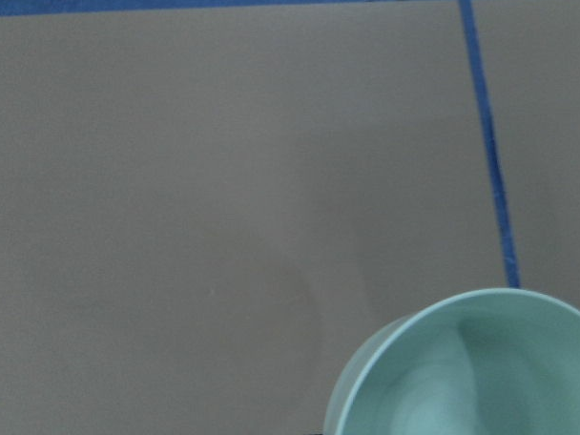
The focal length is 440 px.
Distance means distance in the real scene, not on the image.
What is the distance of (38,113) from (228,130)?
0.308 feet

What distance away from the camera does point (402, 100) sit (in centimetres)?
27.7

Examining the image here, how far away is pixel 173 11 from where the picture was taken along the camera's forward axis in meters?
0.242

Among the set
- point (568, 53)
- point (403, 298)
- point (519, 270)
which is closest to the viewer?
point (403, 298)

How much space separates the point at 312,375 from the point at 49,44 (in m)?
0.223

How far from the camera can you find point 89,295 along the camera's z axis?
22.3 cm

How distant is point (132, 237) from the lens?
23.0 cm

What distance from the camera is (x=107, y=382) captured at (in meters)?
0.222

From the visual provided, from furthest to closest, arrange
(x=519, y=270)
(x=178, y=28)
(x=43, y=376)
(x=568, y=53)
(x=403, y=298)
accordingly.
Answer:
(x=568, y=53) → (x=519, y=270) → (x=403, y=298) → (x=178, y=28) → (x=43, y=376)

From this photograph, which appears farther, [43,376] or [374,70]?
[374,70]

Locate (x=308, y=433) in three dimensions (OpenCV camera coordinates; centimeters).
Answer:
(1.0, 12.1, 24.6)

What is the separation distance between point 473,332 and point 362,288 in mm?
69

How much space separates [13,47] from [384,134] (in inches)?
8.03

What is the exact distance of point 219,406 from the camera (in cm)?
23.5

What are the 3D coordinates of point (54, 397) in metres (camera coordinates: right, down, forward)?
(-0.115, 0.088, 0.216)

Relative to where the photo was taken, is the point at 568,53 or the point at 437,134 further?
the point at 568,53

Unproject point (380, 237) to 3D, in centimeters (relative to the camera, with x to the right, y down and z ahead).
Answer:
(5.4, 1.2, 26.7)

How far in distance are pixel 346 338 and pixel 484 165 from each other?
0.145 metres

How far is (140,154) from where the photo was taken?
0.767 ft

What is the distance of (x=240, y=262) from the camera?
0.799 feet

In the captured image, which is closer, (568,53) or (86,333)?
(86,333)

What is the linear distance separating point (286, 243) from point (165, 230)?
6.6 cm

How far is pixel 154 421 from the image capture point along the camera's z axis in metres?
0.225
